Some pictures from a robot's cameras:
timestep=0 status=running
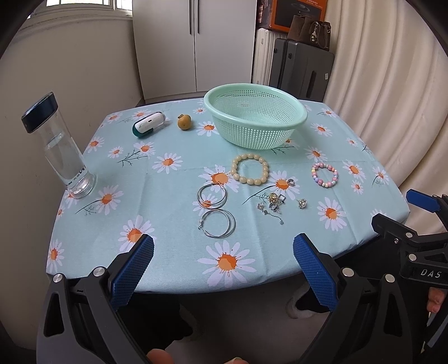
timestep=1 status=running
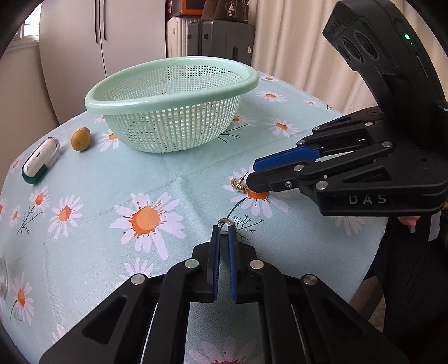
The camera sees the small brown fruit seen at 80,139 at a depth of 167mm.
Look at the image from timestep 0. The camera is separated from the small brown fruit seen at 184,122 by 348mm.
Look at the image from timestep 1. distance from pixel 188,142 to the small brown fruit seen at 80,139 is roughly 159mm
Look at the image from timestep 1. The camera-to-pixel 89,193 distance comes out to 141mm.
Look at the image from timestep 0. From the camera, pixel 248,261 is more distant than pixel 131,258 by 123mm.
